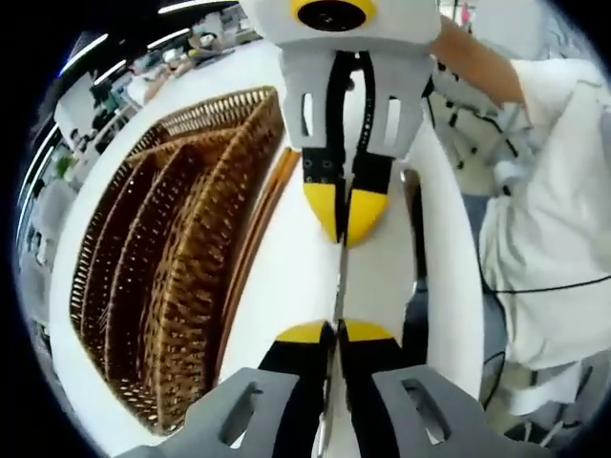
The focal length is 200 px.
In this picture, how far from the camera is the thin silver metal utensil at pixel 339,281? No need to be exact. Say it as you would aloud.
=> thirteen centimetres
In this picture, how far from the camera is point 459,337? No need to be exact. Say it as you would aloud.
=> eleven centimetres
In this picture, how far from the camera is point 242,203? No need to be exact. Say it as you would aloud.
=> sixteen centimetres
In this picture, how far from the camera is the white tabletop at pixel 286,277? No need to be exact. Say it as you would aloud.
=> fourteen centimetres
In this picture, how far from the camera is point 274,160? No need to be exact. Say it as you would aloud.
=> nineteen centimetres
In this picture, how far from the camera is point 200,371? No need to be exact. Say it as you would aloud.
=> ten centimetres
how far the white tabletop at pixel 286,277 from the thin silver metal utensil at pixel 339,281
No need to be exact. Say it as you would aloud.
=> four centimetres
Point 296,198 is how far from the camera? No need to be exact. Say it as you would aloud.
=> seventeen centimetres
